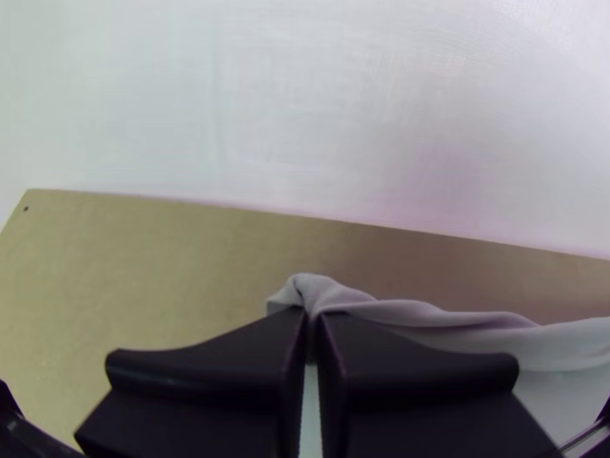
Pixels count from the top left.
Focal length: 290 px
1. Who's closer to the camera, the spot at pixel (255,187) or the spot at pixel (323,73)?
The spot at pixel (323,73)
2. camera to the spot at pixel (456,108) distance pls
15.7 centimetres
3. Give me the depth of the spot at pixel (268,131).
18.0 centimetres
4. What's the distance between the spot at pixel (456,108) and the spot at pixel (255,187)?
15.2 centimetres
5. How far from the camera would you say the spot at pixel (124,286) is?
16.5 centimetres
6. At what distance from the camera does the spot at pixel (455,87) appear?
14.7 centimetres
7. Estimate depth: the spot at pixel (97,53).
12.5 centimetres
